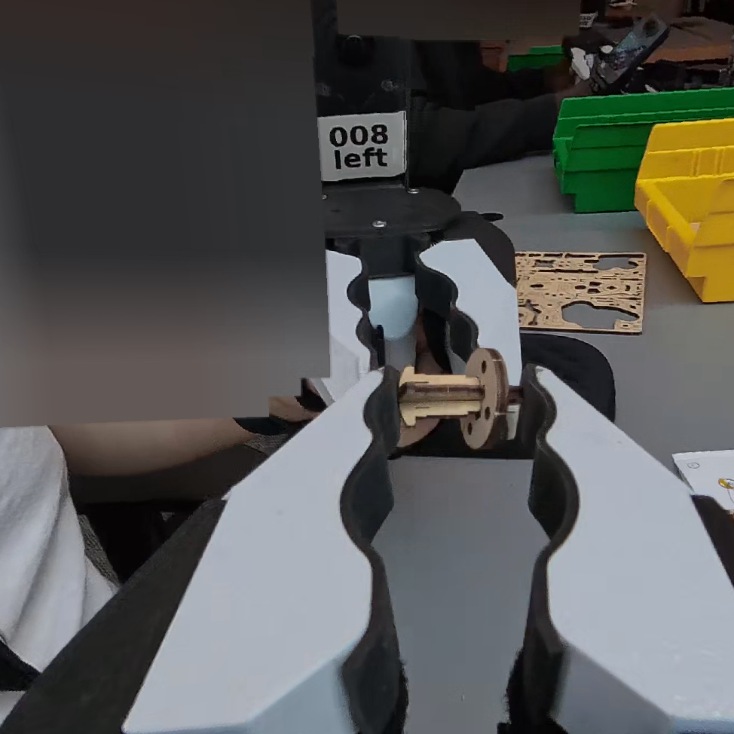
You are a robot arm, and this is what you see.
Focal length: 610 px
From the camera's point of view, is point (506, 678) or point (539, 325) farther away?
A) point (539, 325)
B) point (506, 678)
A)
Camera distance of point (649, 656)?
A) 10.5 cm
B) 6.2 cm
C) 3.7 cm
B)
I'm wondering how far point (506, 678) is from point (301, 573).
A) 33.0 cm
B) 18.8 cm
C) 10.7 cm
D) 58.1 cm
B)
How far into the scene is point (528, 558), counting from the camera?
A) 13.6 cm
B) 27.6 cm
B)
